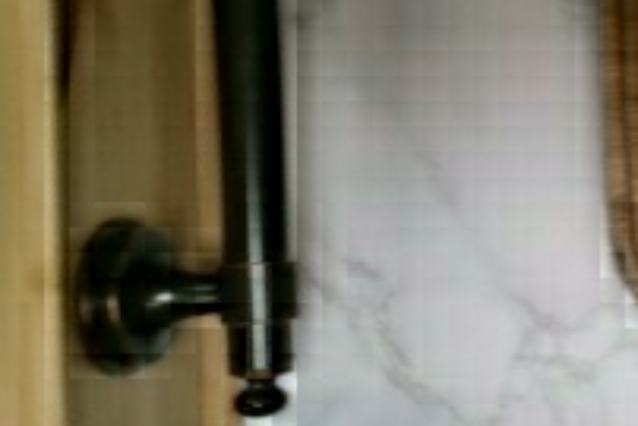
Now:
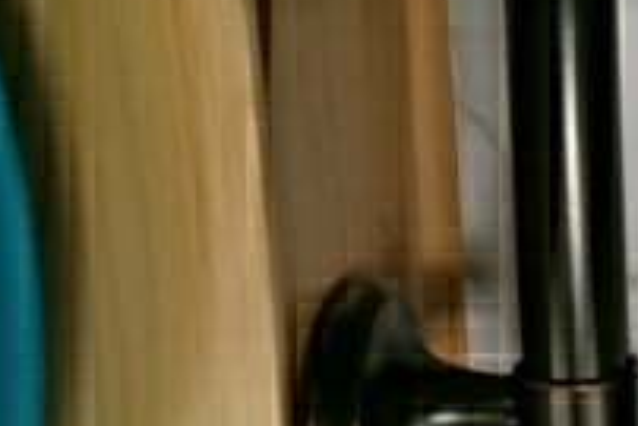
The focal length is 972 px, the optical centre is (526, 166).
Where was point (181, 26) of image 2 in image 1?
[19, 44]
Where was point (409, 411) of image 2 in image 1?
[147, 293]
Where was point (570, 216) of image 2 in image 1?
[248, 169]
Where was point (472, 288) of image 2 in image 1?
hidden
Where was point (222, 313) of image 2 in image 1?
[28, 193]
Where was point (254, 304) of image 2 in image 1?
[45, 188]
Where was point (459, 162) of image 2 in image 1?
hidden
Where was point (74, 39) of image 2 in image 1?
out of view
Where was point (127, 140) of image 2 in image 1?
out of view
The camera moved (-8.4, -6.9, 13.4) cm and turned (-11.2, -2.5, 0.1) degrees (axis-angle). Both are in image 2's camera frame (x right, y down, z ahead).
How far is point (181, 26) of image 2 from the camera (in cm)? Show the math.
In image 1: (19, 44)
Lens distortion: small
Without the rotation = (19, 44) rotated by (11.2, 2.5, -0.1) degrees = (50, -151)
Parallax in y = -151 - 26 = -177 px
Pixels from centre = -151 - 166 = -317 px
Depth = (focal length * move down - pixels from centre * move ahead) / parallax = (972 * (-6.9) - (-317) * 13.4) / (-177) = (-6706.8 - (-4247.8)) / (-177) = -2459 / (-177) = 13.9 cm
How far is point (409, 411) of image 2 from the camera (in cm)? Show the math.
In image 1: (147, 293)
Lens distortion: small
Without the rotation = (147, 293) rotated by (11.2, 2.5, -0.1) degrees = (197, 102)
Parallax in y = 102 - 411 = -309 px
Pixels from centre = 102 - 166 = -64 px
Depth = (focal length * move down - pixels from centre * move ahead) / parallax = (972 * (-6.9) - (-64) * 13.4) / (-309) = (-6706.8 - (-857.6)) / (-309) = -5849.2 / (-309) = 18.9 cm
